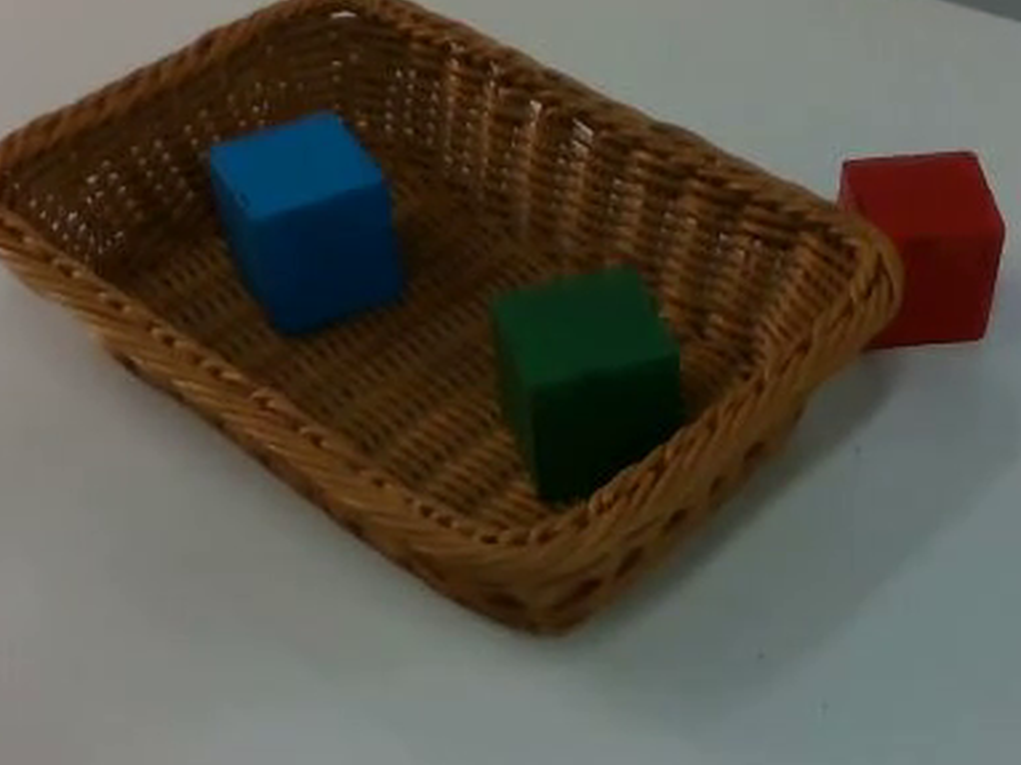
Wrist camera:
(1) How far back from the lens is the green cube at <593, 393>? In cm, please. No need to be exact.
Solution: About 50 cm.
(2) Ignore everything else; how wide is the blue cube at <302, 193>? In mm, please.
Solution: roughly 62 mm
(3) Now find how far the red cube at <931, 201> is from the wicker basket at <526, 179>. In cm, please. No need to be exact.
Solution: 15 cm
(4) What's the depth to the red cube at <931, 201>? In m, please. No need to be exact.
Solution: It's about 0.57 m away.
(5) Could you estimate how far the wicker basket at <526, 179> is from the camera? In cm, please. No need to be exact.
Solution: I'd say 61 cm.
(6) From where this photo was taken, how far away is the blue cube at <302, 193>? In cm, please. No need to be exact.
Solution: Depth: 56 cm.
